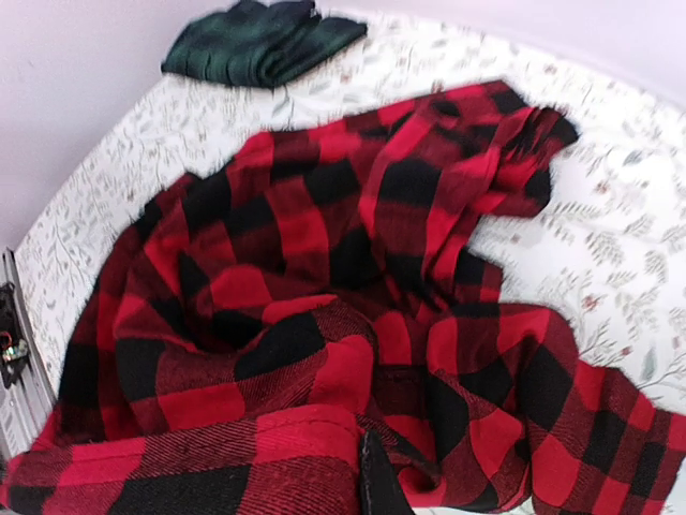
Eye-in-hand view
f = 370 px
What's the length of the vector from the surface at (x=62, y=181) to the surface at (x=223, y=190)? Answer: 54.7 cm.
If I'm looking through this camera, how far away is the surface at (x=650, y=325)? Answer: 20.9 cm.
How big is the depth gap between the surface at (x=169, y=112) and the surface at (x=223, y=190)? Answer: 23.9 cm.
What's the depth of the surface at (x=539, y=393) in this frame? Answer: 17.6 cm.
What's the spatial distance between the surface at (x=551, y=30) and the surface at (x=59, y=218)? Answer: 78.1 cm.
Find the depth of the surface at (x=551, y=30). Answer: 35.8 cm.
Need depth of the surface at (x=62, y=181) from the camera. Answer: 55.4 cm.
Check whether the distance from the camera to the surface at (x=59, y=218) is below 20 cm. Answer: No.
